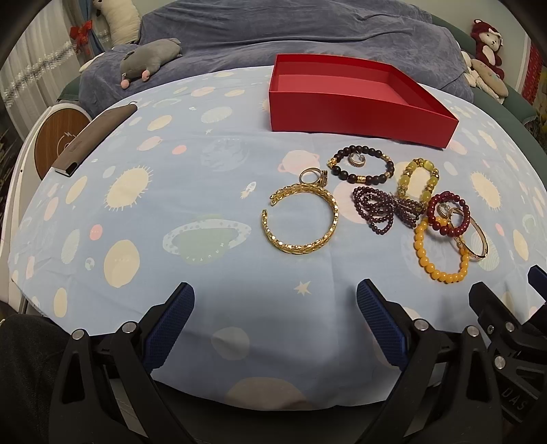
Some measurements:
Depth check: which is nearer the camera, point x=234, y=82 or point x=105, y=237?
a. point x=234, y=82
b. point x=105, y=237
b
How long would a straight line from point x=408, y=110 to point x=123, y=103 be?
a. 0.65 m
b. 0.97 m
a
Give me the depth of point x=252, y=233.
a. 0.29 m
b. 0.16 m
b
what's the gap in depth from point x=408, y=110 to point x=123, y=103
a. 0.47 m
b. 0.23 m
b
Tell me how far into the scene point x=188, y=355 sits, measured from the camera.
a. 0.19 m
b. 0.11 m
b
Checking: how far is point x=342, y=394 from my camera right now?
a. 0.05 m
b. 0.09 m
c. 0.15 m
b
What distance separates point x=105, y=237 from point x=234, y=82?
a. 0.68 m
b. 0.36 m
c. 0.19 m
b
